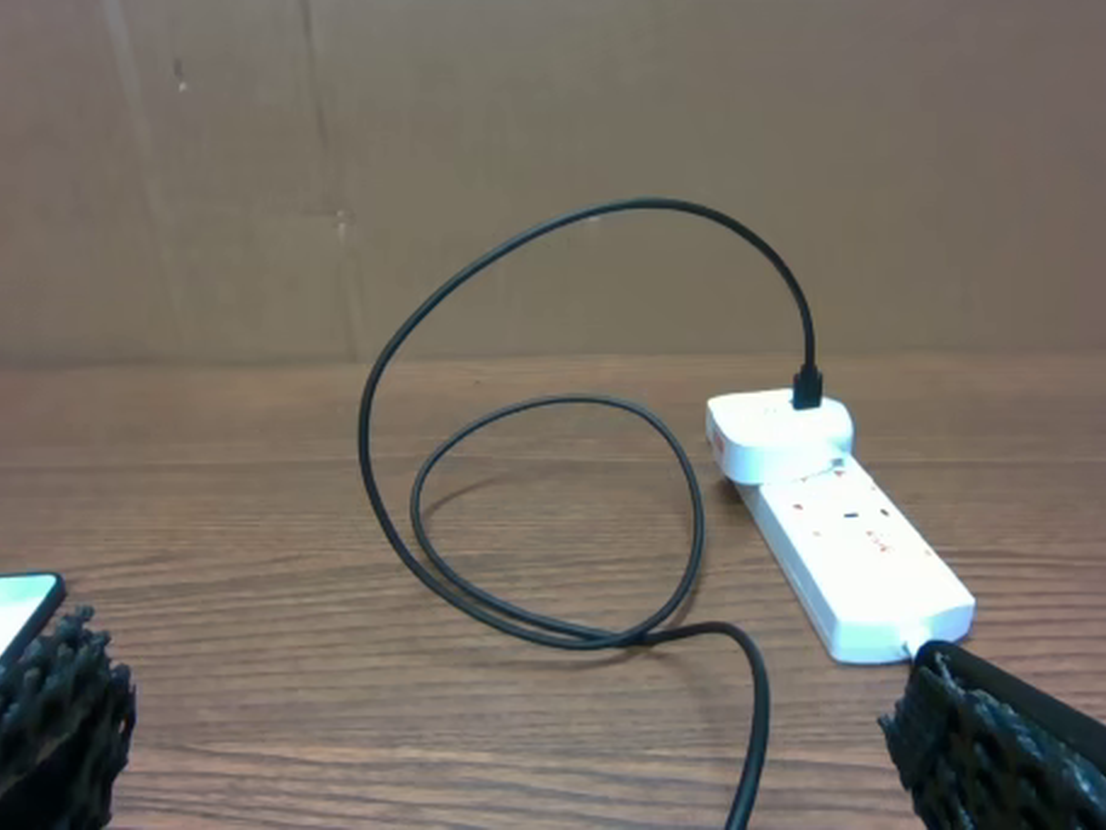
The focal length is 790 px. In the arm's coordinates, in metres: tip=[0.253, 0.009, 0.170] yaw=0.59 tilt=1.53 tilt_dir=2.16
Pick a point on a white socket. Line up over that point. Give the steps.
White socket: at (840, 535)
Going straight down, the gripper lands: below the image
Offset right in the image ≈ 0.140 m
Offset up in the image ≈ 0.231 m
Image right, in the arm's axes = (cos(yaw), sin(yaw)) = (cos(0.59), sin(0.59)) = (0.831, 0.556)
Image up, in the arm's axes = (-sin(yaw), cos(yaw)) = (-0.556, 0.831)
Move = offset right * image right + offset up * image up = 0.140 * (0.831, 0.556) + 0.231 * (-0.556, 0.831) = (-0.012, 0.270) m
New position = tip + move = (0.253, 0.009) + (-0.012, 0.270) = (0.241, 0.279) m
Distance to move = sqrt((-0.012)^2 + 0.270^2) = 0.270 m
Lined up to begin with (within 0.02 m)? 0.270 >= 0.02, so no
